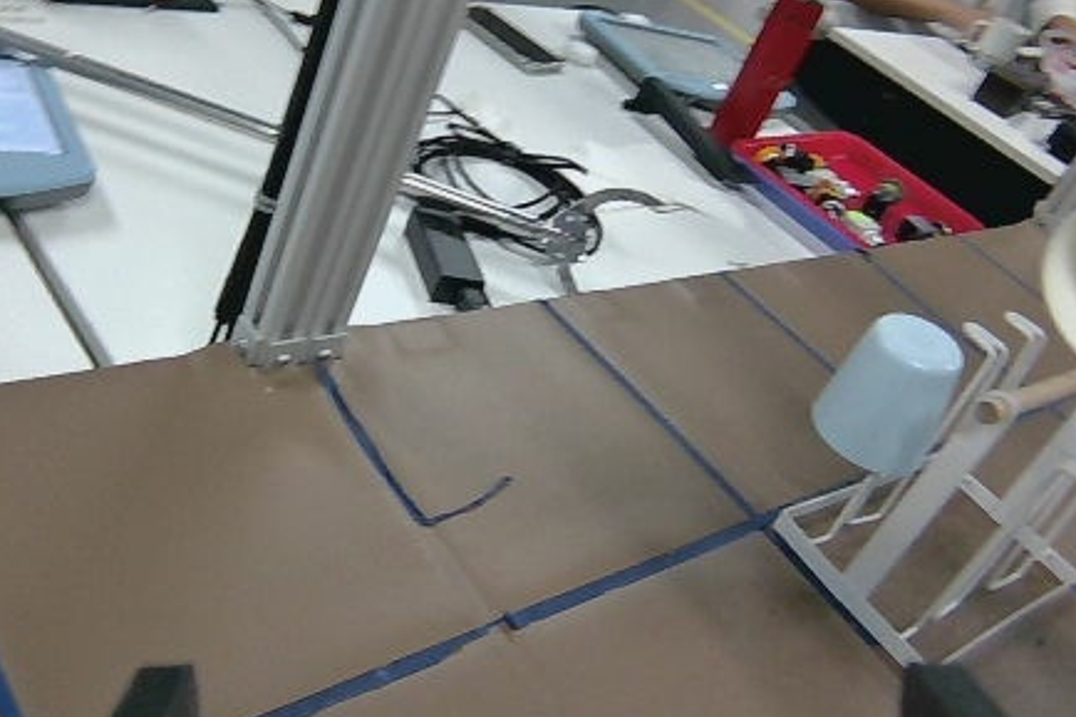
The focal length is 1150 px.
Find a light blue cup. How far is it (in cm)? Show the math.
Pixel: (881, 405)
Opposite edges: (849, 460), (938, 326)
Apparent size = √((938 - 849)² + (460 - 326)²) = 161 px
True size ≈ 10.1 cm
Distance from the camera = focal length × true size / apparent size = 1150 × 10.1 / 161 = 72.1 cm
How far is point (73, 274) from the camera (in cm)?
82.5
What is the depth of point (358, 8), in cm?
57.4
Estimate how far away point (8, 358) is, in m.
0.732
